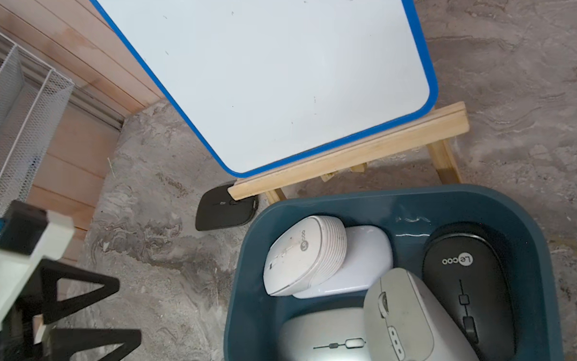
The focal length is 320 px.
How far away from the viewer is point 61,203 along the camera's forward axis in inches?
28.48

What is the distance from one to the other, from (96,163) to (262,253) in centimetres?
63.0

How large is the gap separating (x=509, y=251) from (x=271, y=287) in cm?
20.2

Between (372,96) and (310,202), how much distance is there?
4.18 inches

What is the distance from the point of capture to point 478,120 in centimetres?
30.2

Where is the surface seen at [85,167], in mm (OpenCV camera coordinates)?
(-470, -25, 767)

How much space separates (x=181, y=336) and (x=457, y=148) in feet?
1.30

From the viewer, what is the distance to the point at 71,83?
29.05 inches

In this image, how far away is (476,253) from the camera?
23.6 centimetres

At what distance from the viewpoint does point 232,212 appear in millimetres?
438

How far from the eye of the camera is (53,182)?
717 millimetres

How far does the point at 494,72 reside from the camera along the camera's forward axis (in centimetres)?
31.1

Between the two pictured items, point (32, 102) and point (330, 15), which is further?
point (32, 102)

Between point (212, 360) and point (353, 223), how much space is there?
231mm

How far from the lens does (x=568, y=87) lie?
0.27 metres

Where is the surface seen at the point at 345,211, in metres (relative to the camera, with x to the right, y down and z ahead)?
(0.053, 0.027, 0.298)

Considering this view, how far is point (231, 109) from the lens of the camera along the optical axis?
0.29 m

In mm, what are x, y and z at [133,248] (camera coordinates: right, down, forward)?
(-275, 114, 580)

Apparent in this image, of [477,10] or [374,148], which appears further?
[477,10]

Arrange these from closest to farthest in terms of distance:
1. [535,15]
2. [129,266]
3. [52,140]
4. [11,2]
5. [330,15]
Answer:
[330,15]
[535,15]
[129,266]
[11,2]
[52,140]

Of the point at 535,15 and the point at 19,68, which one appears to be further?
the point at 19,68

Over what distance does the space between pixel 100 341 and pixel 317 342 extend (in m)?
0.19

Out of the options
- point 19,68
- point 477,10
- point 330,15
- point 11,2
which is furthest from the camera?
point 19,68
